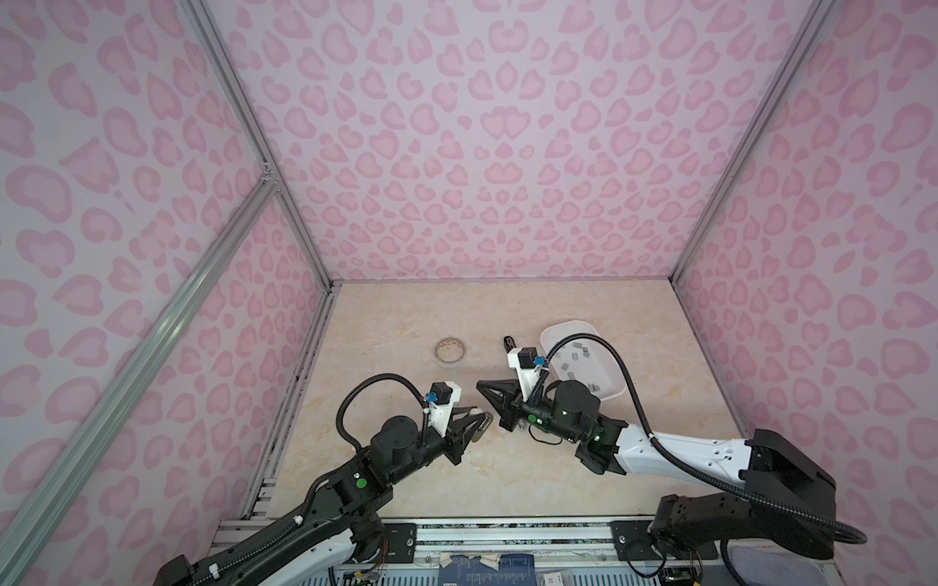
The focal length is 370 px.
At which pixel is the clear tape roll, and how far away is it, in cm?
(450, 350), 105.5 cm
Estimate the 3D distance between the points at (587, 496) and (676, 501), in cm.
20.1
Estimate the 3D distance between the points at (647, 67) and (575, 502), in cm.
96.9
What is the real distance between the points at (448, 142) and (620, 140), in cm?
43.3
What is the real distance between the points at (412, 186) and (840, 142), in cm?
93.3
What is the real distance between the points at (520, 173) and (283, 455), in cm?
93.1
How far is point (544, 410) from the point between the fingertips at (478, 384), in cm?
14.5
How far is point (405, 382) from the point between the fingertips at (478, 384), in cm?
17.2
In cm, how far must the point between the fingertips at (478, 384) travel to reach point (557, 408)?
18.5
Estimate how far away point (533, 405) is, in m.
0.629
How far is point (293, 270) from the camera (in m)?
1.087
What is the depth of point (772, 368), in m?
0.881
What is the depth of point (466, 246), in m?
1.164
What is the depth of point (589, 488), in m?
0.821
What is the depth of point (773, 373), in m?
0.874
